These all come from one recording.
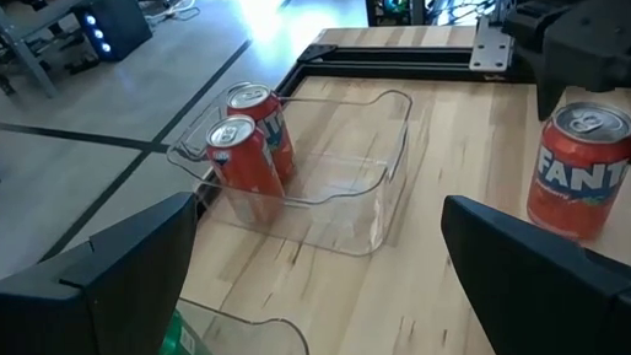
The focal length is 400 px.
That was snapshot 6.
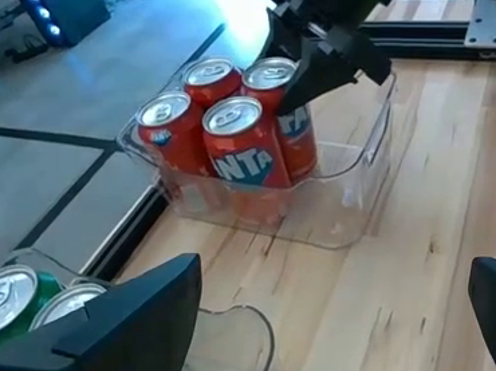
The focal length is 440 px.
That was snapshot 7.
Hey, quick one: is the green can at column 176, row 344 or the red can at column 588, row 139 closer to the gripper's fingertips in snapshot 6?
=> green can
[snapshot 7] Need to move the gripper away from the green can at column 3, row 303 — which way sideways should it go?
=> right
